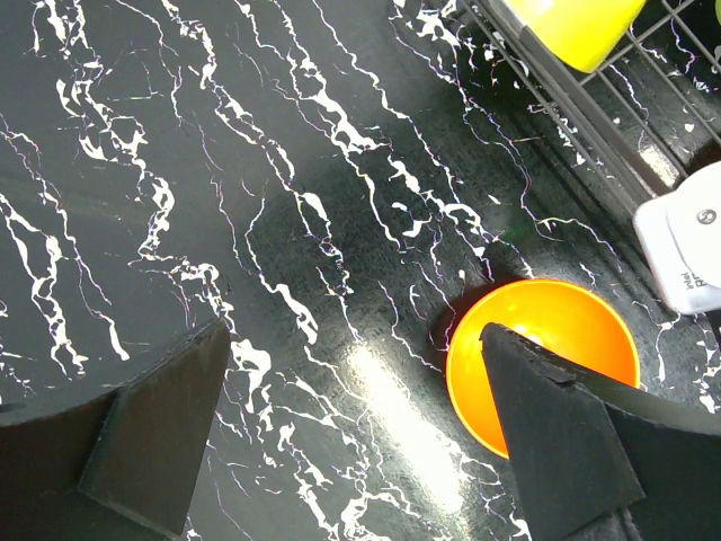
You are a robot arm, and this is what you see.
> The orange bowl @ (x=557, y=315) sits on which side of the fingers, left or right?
Right
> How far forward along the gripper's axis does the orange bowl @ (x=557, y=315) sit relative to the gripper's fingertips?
Around 8.7 centimetres
